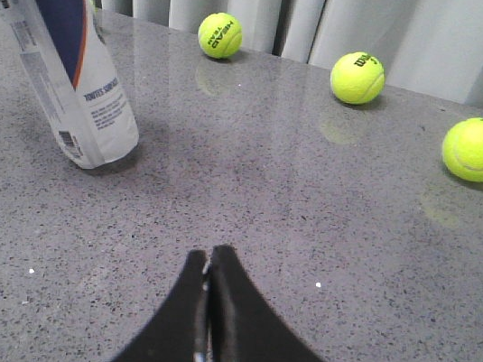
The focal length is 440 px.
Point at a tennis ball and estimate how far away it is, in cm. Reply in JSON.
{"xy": [356, 79], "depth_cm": 56.4}
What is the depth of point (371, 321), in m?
0.319
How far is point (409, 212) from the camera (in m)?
0.425
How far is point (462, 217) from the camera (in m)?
0.428
